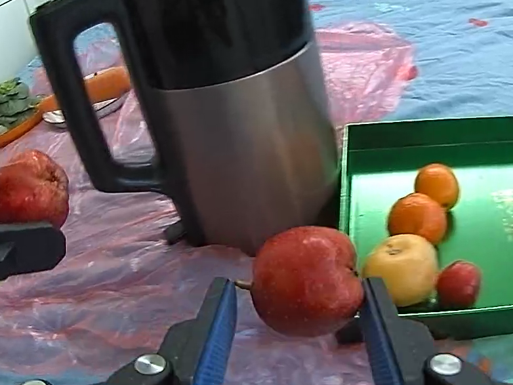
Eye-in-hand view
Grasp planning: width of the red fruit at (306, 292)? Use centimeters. Approx. 3.0 cm
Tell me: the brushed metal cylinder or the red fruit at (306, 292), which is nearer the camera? The red fruit
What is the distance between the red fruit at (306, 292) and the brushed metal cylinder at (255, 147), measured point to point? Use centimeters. Approx. 17.3 cm
